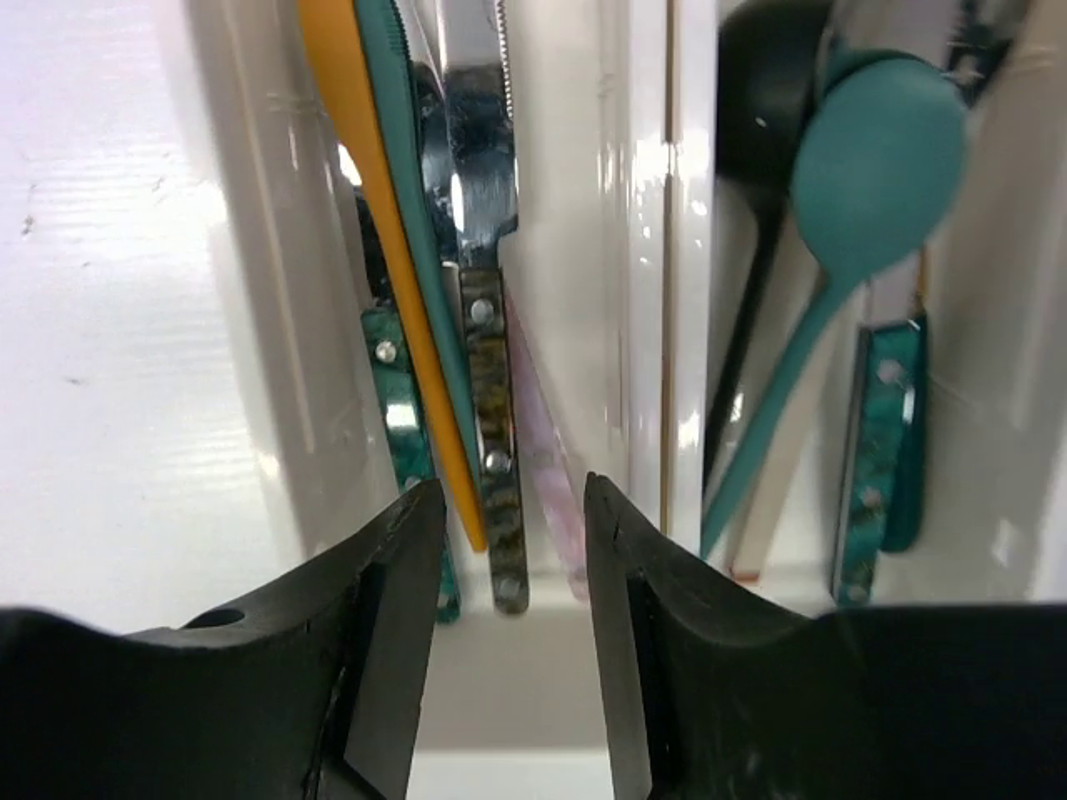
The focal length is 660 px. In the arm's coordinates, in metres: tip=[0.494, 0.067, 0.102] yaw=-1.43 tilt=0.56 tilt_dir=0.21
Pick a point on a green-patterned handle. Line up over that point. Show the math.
Green-patterned handle: pixel (390, 362)
Where the gripper would land: (528, 408)
Offset right in the picture ≈ -0.041 m
Offset up in the picture ≈ 0.016 m
Picture right, in the arm's axes = (cos(yaw), sin(yaw)) = (cos(-1.43), sin(-1.43)) = (0.140, -0.990)
Picture up, in the arm's axes = (-sin(yaw), cos(yaw)) = (0.990, 0.140)
Move = offset right × picture right + offset up × picture up = -0.041 × (0.140, -0.990) + 0.016 × (0.990, 0.140) = (0.010, 0.043) m
Goal = tip + move = (0.494, 0.067) + (0.010, 0.043) = (0.504, 0.110) m
Distance to move = √(0.010² + 0.043²) = 0.044 m
Lined up already (within 0.02 m)? 0.044 ≥ 0.02, so no
